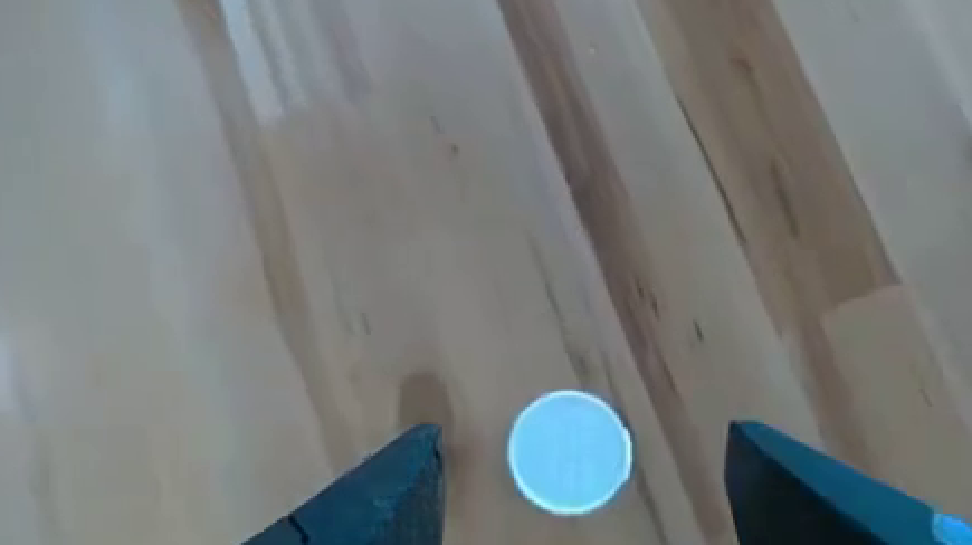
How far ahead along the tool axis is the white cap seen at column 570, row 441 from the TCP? Approximately 40 mm
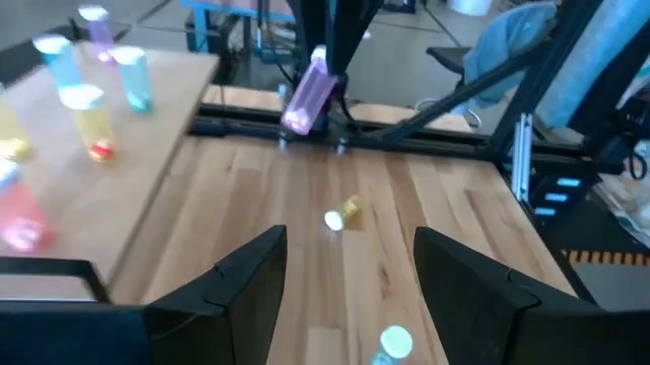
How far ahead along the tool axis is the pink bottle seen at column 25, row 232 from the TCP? Approximately 93 mm
